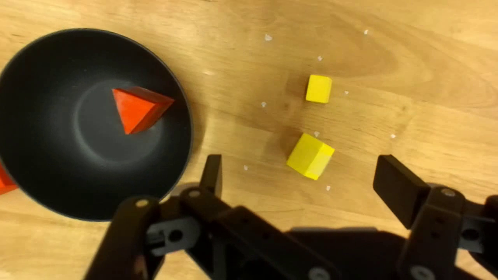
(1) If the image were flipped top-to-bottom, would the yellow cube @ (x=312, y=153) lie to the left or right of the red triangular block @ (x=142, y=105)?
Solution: Right.
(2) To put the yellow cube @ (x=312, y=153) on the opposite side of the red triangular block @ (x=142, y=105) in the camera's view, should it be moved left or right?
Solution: Left.
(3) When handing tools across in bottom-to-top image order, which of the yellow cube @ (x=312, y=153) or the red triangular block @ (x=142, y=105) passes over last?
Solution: The red triangular block.
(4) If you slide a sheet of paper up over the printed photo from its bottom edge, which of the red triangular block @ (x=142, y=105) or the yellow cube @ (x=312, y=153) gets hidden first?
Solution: The yellow cube.
